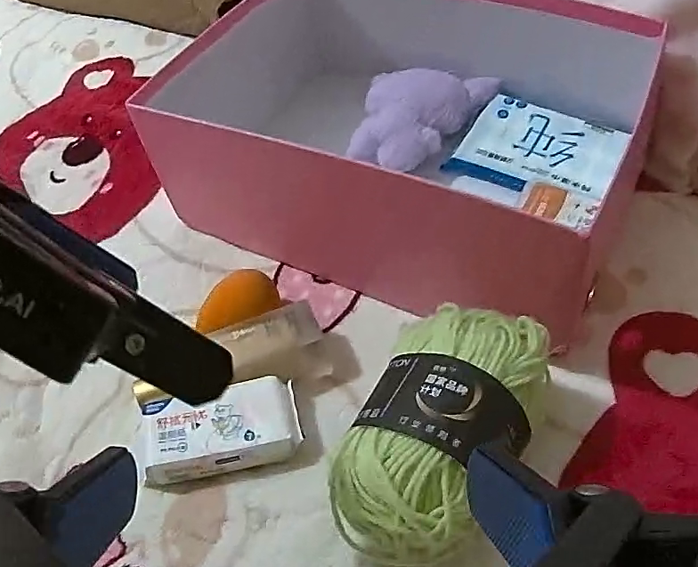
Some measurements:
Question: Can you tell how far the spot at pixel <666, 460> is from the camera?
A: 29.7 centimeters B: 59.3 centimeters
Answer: A

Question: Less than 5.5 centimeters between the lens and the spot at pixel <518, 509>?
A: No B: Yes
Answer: A

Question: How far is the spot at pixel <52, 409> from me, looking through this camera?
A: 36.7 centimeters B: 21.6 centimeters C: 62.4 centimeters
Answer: A

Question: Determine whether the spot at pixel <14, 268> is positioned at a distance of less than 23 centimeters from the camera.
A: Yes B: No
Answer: A

